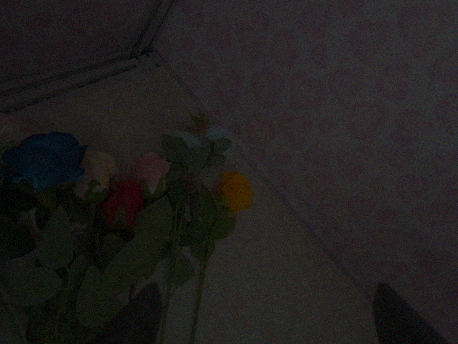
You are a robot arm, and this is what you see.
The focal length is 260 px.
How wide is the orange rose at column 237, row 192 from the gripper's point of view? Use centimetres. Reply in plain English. From the image, the width of the orange rose at column 237, row 192 is estimated at 6.4cm.
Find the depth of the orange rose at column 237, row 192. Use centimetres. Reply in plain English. Relative to the camera, the orange rose at column 237, row 192 sits at a depth of 44.9cm.
